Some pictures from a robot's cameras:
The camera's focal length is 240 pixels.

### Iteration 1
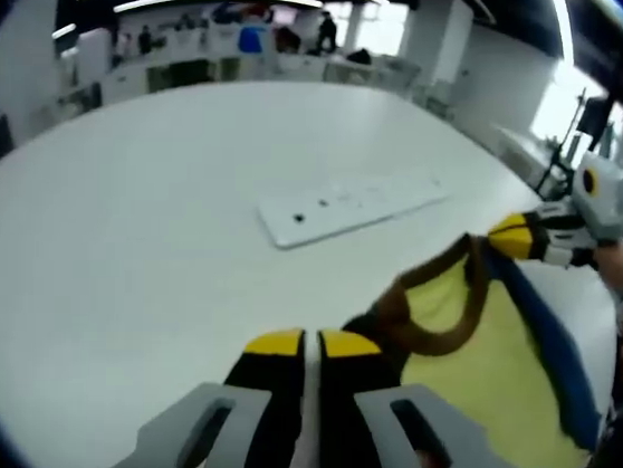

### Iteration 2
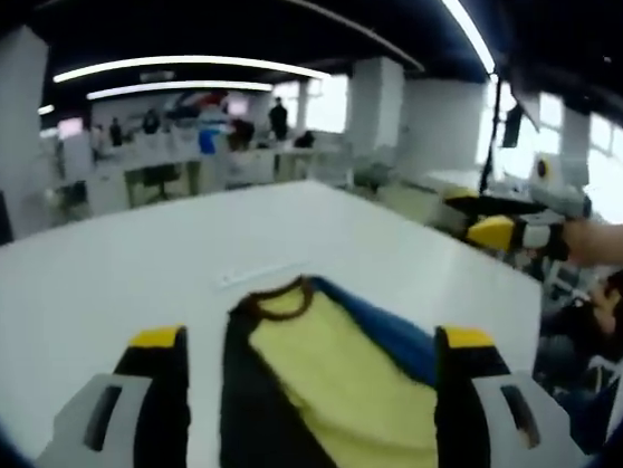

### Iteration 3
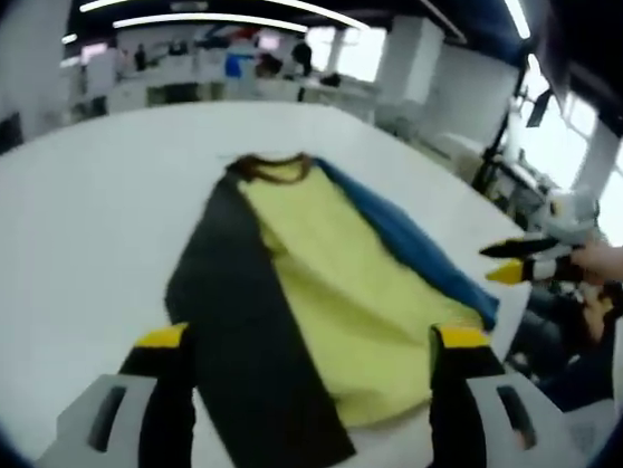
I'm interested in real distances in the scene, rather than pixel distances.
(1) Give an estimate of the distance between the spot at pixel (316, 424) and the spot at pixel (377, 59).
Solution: Roughly 6.558 metres.
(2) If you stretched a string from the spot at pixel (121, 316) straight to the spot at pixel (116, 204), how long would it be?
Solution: Roughly 0.201 metres.
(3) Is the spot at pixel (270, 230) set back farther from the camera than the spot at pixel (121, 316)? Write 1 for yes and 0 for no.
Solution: 1
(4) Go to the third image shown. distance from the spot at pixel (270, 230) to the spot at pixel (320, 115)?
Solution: Roughly 0.822 metres.
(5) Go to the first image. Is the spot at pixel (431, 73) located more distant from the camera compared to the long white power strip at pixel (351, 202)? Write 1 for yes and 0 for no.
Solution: 1
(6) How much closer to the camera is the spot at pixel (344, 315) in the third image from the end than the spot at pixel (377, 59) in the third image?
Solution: 4.453 metres.
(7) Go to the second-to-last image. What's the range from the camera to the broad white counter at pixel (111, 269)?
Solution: Roughly 0.416 metres.
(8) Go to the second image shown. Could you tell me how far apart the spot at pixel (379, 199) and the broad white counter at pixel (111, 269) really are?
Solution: Roughly 3.683 metres.
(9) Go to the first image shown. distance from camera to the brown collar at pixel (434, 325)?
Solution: Roughly 0.155 metres.
